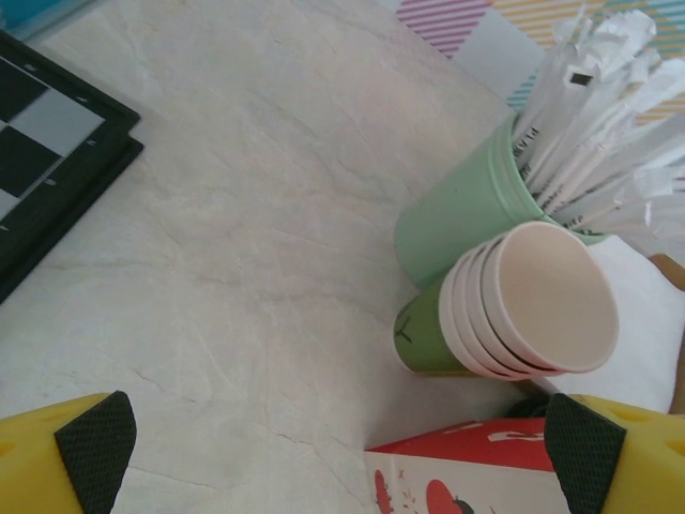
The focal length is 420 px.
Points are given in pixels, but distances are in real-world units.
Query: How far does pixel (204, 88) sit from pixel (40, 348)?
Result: As the crow flies, pixel (40, 348) to pixel (204, 88) is 0.255m.
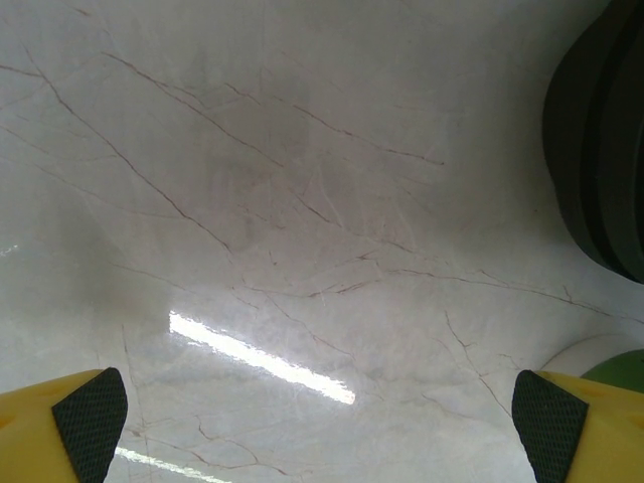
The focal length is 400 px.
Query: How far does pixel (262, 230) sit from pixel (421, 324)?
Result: As the crow flies, pixel (421, 324) to pixel (262, 230) is 0.059m.
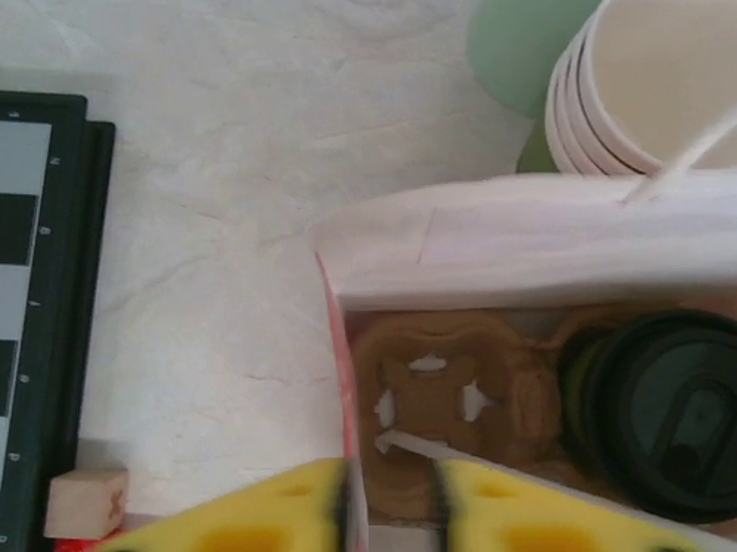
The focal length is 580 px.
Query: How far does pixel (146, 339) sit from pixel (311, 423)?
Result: As the crow flies, pixel (311, 423) to pixel (146, 339) is 0.111m.
